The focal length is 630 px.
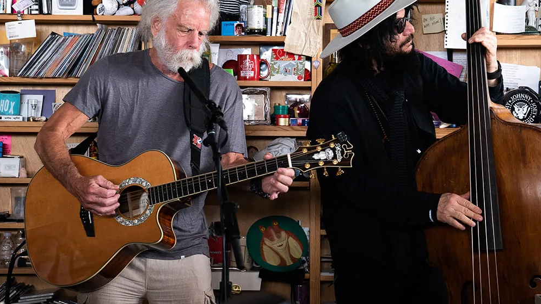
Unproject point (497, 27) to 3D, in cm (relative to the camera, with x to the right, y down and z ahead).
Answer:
(117, -64, 323)

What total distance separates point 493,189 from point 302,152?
1.98ft

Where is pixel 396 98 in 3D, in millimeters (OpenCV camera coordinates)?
(453, -194, 2267)

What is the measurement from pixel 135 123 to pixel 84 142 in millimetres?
491

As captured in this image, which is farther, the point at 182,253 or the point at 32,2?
the point at 32,2

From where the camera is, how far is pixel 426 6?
11.2ft

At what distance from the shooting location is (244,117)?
10.8 feet

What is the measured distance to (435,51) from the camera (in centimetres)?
339

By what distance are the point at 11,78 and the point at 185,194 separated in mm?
1661

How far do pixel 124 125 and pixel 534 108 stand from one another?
201 centimetres

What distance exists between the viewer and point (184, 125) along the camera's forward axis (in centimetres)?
238

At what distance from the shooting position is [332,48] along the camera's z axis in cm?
238

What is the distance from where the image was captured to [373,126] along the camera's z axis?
224cm

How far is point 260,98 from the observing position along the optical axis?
10.9 feet

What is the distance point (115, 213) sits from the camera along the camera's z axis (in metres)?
2.30

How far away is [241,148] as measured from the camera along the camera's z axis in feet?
7.99

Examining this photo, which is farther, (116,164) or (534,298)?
(116,164)

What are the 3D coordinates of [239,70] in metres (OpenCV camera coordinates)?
(-0.17, -0.43, 3.35)

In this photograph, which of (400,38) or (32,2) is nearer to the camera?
(400,38)

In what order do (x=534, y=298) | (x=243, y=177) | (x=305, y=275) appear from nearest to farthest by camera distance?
(x=534, y=298)
(x=243, y=177)
(x=305, y=275)

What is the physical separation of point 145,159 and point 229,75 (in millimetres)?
523

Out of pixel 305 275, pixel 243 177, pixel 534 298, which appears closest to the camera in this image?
pixel 534 298

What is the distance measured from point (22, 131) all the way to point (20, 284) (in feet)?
2.74
